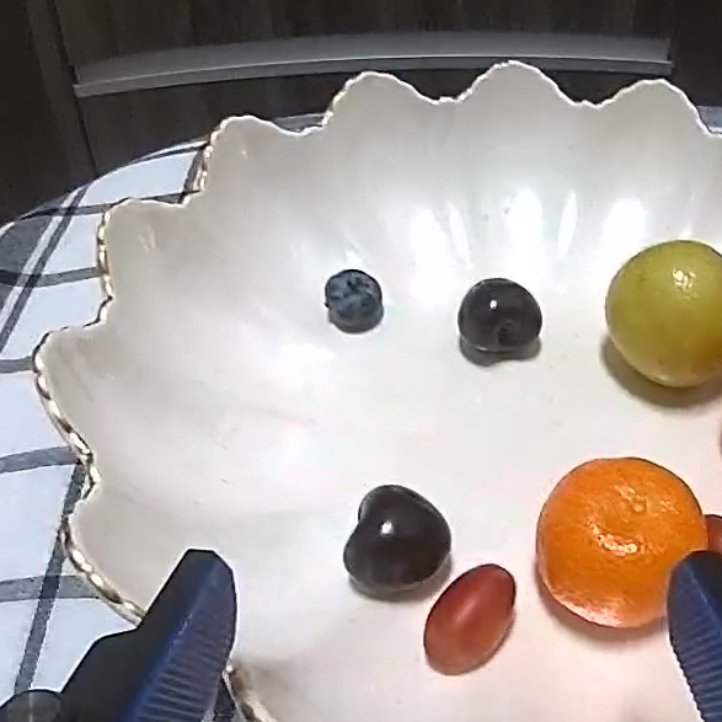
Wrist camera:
**In image coordinates, must the orange at (619, 539) move up or down to reach the white scalloped bowl at (240, 390)?
Options: up | down**
up

**With the orange at (619, 539) as the goal, is the required motion of the white scalloped bowl at (240, 390) to the left or to the right in the image?
Options: left | right**
right

**Direction check: does moving the orange at (619, 539) to the red grape mean going left or right in the image?
Options: left | right**
left

**Taking the dark cherry as reference, does the white scalloped bowl at (240, 390) lie to the right or left of it in the picture?
Options: right | left**
left

**The red grape stays where it is. Does the white scalloped bowl at (240, 390) need to move up or down in the image to get there?
Options: down | up**
down

**For the dark cherry to reach the white scalloped bowl at (240, 390), which vertical direction in the image does it need to move?
Options: down | up**
up

